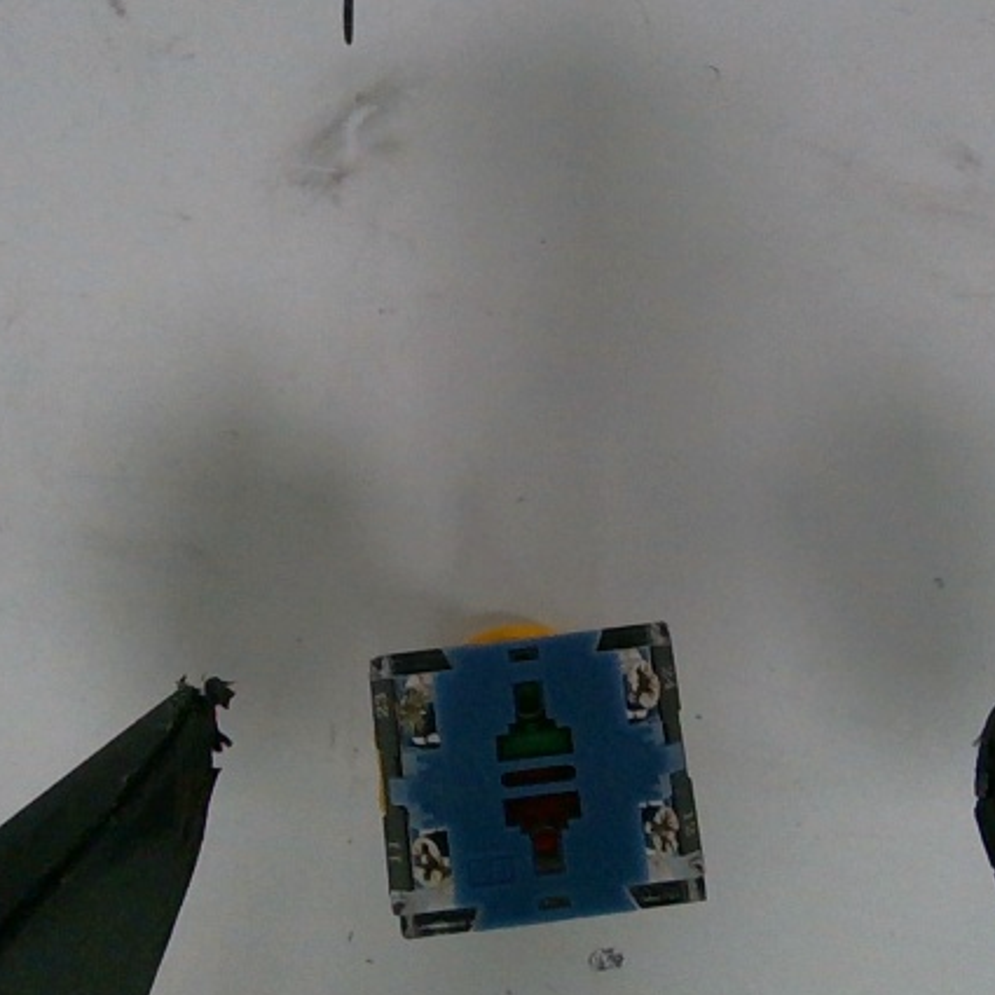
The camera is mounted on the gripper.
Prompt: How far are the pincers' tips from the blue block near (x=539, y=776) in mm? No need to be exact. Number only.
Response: 10

